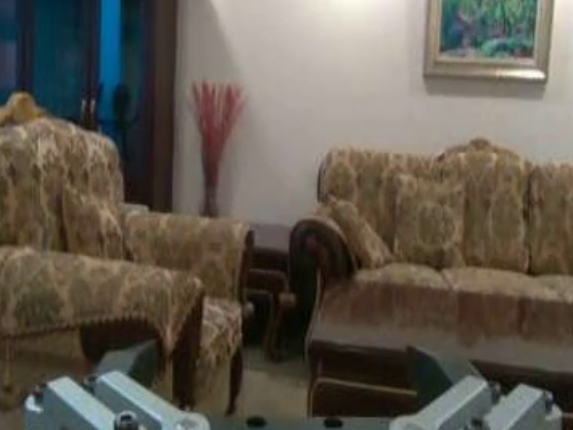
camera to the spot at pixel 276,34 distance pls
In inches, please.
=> Approx. 144.6 in
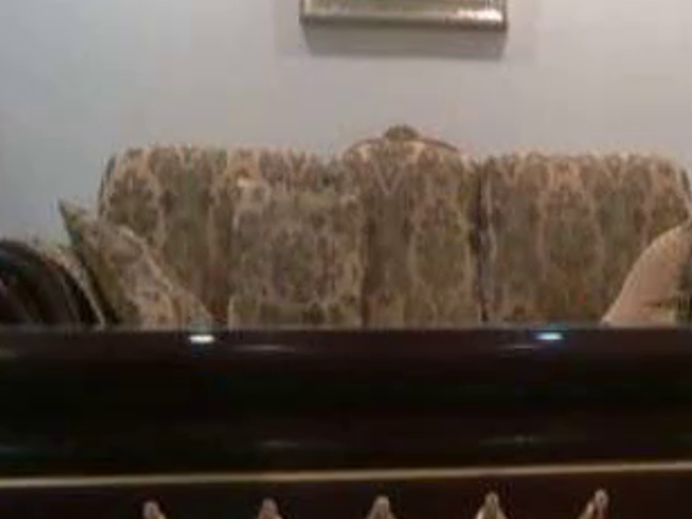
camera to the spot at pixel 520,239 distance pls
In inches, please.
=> Approx. 94.7 in
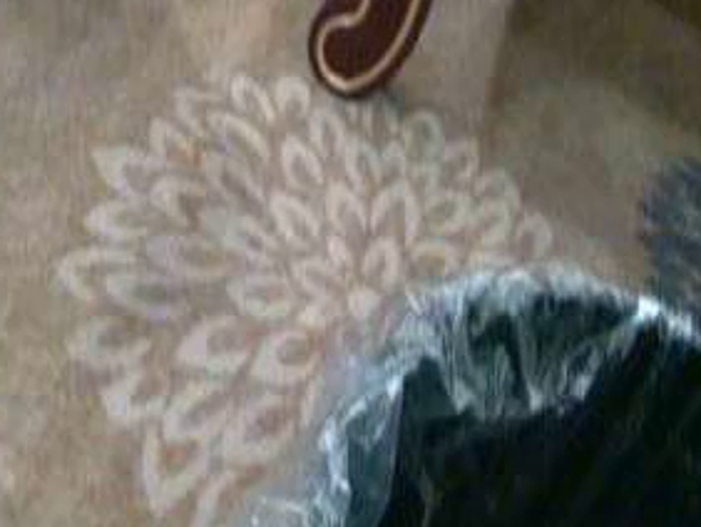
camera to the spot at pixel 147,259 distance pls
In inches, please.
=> Approx. 22.7 in
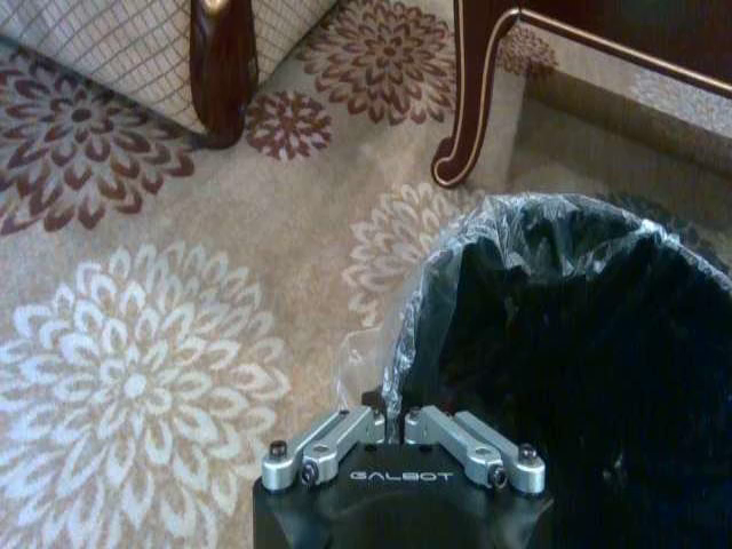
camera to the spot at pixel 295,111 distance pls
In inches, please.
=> Approx. 36.5 in
